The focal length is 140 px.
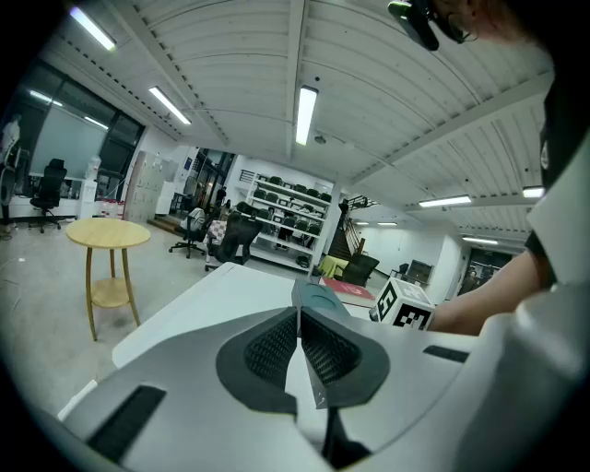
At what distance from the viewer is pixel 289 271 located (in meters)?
3.269

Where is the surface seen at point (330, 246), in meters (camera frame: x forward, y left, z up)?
(4.747, -1.129, -0.272)

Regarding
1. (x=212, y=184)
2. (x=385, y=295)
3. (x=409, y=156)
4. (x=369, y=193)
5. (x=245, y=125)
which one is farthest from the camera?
(x=212, y=184)

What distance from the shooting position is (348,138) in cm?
212.6

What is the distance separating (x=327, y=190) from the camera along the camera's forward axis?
190.90 inches

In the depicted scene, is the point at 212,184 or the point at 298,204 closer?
the point at 298,204

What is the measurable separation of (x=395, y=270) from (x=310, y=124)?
5.416 metres

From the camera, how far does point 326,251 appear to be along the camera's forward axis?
4.720m

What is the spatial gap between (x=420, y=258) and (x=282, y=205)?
15.795 ft

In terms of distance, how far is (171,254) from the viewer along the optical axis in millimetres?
1900

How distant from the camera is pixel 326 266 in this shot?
9.958ft

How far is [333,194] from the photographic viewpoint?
3.665 meters

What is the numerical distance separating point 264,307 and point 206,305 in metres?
0.173

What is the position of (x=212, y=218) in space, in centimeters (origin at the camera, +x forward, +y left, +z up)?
(228.1, 154.4, 36.0)

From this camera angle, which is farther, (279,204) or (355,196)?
(355,196)

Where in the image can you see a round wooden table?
(109, 232)

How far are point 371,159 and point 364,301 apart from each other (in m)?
2.955

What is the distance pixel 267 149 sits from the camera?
3358 millimetres
